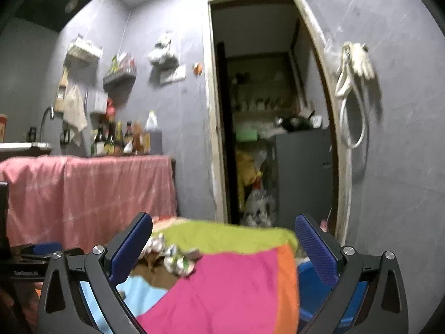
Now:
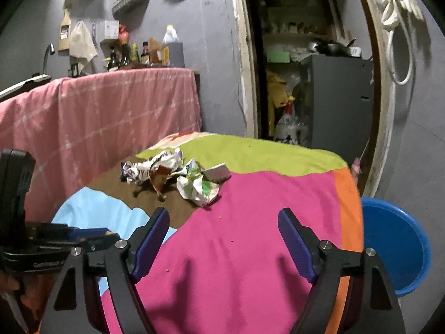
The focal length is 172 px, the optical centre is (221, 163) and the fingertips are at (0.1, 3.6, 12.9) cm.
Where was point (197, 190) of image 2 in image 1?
[180, 266]
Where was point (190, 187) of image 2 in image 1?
[174, 265]
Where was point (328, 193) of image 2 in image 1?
[271, 263]
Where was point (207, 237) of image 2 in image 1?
[189, 295]
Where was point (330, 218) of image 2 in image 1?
[271, 281]
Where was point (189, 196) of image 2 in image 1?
[173, 271]
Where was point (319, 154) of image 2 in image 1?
[270, 235]
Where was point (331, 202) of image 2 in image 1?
[273, 270]
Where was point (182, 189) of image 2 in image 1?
[168, 266]
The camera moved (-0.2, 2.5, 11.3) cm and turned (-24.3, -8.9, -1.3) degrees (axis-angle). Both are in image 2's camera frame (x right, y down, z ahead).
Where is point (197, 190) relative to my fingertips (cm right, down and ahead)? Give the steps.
Same point in image 1: (180, 266)
Lens distortion: too large to triangulate
Depth ≈ 19.5 cm
Right of the camera = (x − centre x) × depth ÷ focal length = (197 − 221) × 19.5 ÷ 172 = -2.7 cm
Down from the camera = (y − centre y) × depth ÷ focal length = (190 − 163) × 19.5 ÷ 172 = 3.1 cm
Offset = (right, down, depth) − fingertips = (-2.7, 3.1, 19.5) − (0.1, 3.6, 12.9) = (-2.8, -0.5, 6.6) cm
Between the fingers? no
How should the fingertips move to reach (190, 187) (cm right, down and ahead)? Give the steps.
Same point in image 1: (174, 265)
Lens distortion: too large to triangulate
Depth ≈ 20.9 cm
Right of the camera ≈ -3.9 cm
Down from the camera ≈ 3.0 cm
Offset = (right, down, depth) − fingertips = (-3.9, 3.0, 20.9) − (0.1, 3.6, 12.9) = (-4.0, -0.6, 8.0) cm
Between the fingers? no
